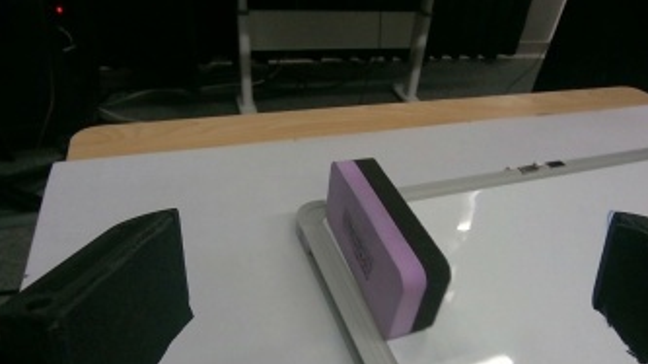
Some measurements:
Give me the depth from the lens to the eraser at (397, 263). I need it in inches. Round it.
It's 8 in away.
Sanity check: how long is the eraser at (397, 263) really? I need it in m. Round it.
I'd say 0.11 m.
